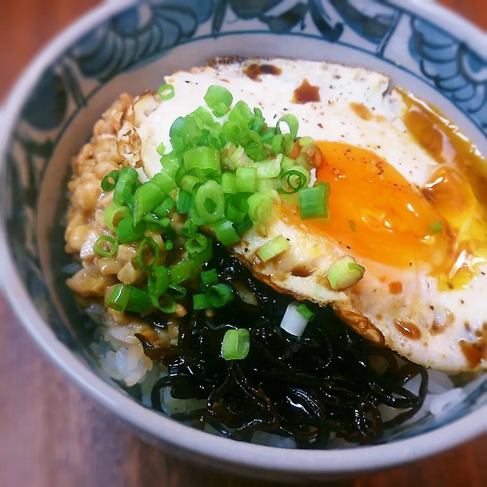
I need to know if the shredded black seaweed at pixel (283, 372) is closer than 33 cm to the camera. yes
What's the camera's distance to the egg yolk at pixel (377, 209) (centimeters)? approximately 17.8 cm
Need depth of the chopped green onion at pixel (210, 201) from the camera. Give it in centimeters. approximately 16.4 cm
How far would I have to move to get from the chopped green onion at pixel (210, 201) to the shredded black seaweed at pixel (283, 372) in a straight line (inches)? approximately 1.8 in
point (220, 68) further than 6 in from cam yes
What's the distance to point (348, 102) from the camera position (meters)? approximately 0.211 m
